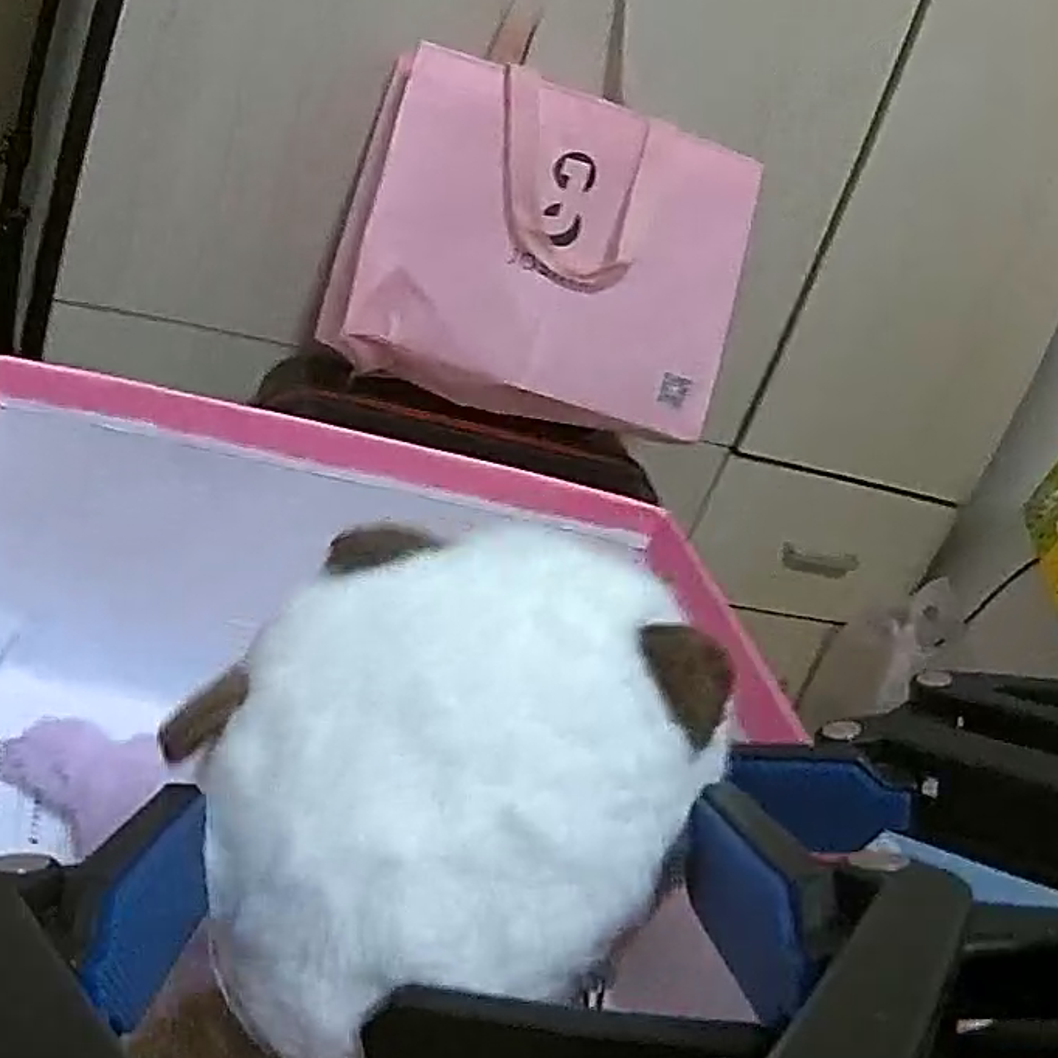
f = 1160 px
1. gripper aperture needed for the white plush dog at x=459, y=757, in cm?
around 7.8 centimeters
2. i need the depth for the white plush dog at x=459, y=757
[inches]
around 5.2 inches
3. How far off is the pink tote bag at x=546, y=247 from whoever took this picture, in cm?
around 90.3 centimeters
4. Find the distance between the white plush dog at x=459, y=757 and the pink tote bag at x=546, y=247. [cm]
around 81.5 centimeters
